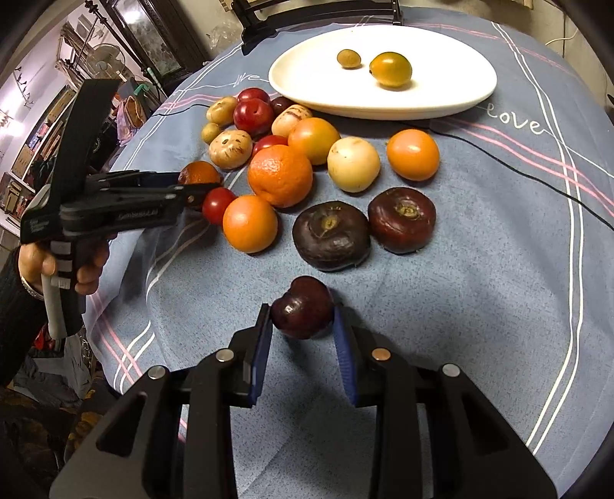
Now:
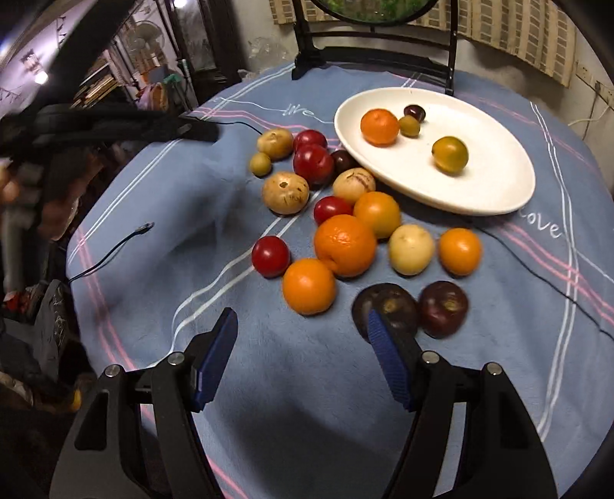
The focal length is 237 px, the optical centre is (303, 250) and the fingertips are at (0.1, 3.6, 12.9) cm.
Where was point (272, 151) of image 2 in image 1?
[219, 119]
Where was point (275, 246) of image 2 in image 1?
[222, 196]
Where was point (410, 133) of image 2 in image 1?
[350, 64]
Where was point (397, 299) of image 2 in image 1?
[338, 215]
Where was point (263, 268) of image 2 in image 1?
[214, 220]
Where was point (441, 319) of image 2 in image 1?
[395, 227]
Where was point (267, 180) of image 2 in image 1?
[212, 143]
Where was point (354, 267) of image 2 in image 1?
[289, 194]
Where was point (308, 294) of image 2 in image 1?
[243, 229]
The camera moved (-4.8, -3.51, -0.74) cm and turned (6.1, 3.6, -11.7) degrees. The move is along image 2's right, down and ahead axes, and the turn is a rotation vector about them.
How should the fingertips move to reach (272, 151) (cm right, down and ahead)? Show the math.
Match in image 1: (219, 119)
Lens distortion: too large to triangulate
Depth ~ 25.7 cm
Right of the camera ~ -3.7 cm
Down from the camera ~ -11.5 cm
From the fingertips = (right, down, depth) - fingertips = (-3.7, -11.5, 25.7) - (0.1, 3.6, 12.9) = (-3.8, -15.1, 12.8) cm
Between the fingers? no
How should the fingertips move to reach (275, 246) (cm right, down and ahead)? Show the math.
Match in image 1: (222, 196)
Lens distortion: too large to triangulate
Depth ~ 17.9 cm
Right of the camera = (x - centre x) * depth / focal length = (275 - 303) * 17.9 / 237 = -2.1 cm
Down from the camera = (y - centre y) * depth / focal length = (246 - 250) * 17.9 / 237 = -0.3 cm
From the fingertips = (right, down, depth) - fingertips = (-2.1, -0.3, 17.9) - (0.1, 3.6, 12.9) = (-2.2, -3.9, 5.0) cm
Between the fingers? no
